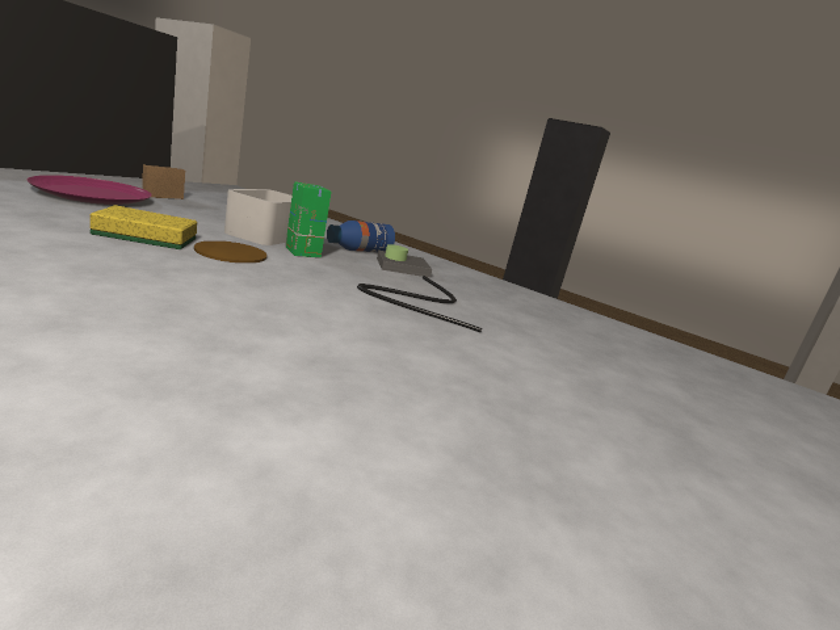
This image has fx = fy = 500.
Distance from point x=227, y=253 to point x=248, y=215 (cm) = 11.7
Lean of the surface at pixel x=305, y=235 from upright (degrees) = 1
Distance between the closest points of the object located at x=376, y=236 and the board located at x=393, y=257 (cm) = 2.0
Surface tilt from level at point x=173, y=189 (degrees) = 90
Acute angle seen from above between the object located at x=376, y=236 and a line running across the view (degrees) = 35
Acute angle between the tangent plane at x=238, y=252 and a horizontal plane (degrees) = 0
